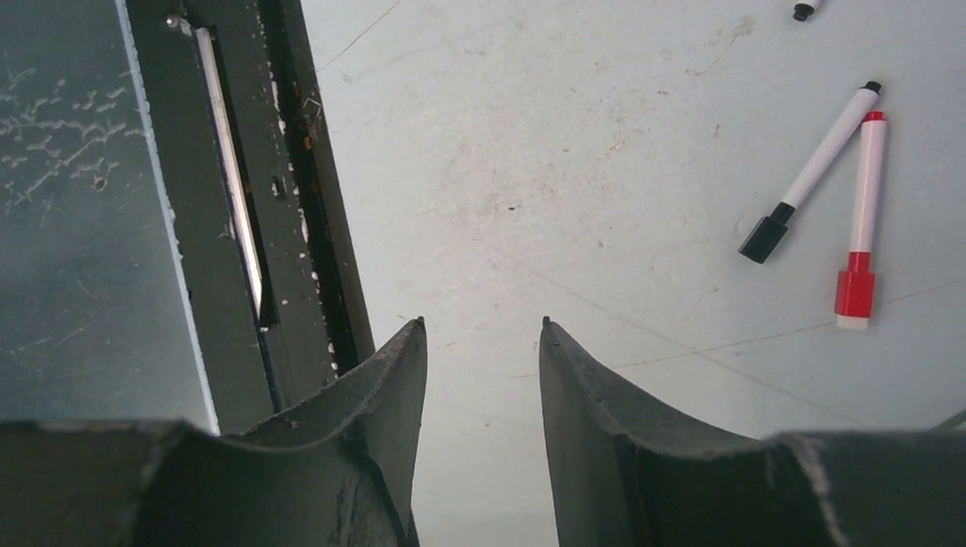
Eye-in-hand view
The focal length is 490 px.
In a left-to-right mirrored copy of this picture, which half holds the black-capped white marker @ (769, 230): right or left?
Left
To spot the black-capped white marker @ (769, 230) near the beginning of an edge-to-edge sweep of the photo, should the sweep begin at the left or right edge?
Right
